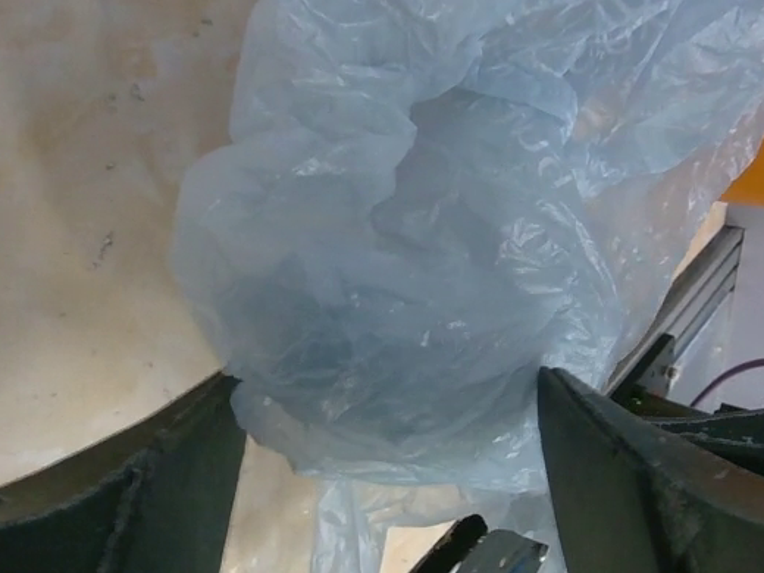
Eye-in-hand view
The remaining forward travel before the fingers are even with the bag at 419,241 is 0.6 in.
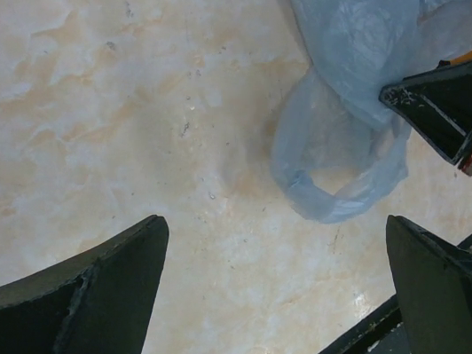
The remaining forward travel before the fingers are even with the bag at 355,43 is 6.9 in.
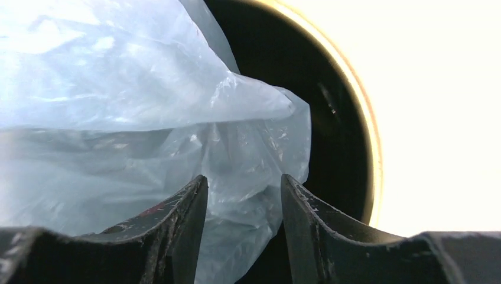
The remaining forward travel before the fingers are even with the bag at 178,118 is 1.5 in.
